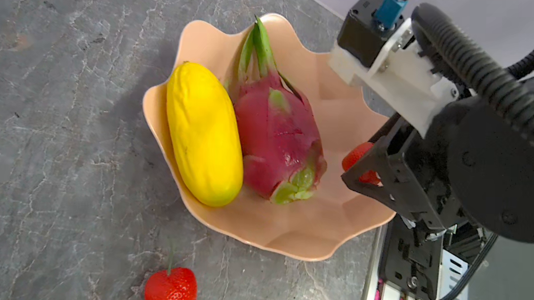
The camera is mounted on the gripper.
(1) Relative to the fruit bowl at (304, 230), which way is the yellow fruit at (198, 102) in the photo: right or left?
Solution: left
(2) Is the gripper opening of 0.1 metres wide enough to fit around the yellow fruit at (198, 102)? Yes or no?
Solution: yes
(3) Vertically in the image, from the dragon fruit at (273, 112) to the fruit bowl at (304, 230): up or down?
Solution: down
